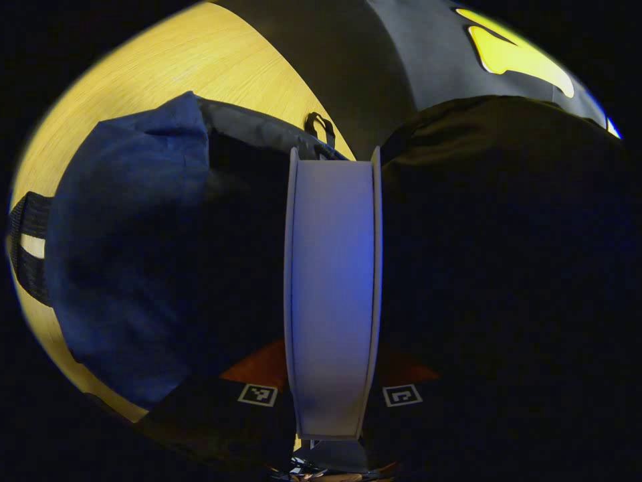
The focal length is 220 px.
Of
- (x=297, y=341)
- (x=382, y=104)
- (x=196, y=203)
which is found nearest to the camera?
(x=297, y=341)

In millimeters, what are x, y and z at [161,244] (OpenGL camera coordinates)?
(-85, -1, -91)

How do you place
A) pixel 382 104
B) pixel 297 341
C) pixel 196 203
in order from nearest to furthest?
pixel 297 341, pixel 196 203, pixel 382 104

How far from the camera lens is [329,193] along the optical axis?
0.090 metres

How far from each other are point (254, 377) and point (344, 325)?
0.053 meters

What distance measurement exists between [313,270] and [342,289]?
0.048 ft

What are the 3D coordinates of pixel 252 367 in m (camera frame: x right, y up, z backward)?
(-0.036, -0.072, -0.087)

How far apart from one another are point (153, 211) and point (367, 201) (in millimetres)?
108

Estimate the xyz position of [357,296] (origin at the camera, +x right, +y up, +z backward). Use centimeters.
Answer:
(1.5, -2.6, -8.3)

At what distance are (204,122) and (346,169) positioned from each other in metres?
0.101

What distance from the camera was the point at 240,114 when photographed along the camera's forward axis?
0.404 ft

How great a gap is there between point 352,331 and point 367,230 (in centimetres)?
4.8

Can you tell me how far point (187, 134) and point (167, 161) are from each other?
0.022 m

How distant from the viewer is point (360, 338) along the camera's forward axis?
0.266 feet

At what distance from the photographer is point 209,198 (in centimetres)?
11.8

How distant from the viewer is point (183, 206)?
103 mm

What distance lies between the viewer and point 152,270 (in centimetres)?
8.5

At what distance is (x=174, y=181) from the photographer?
0.316 ft

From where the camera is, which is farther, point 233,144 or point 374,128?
point 374,128

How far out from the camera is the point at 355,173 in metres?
0.092

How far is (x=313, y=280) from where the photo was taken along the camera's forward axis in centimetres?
8.5

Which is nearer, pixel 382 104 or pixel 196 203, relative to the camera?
pixel 196 203
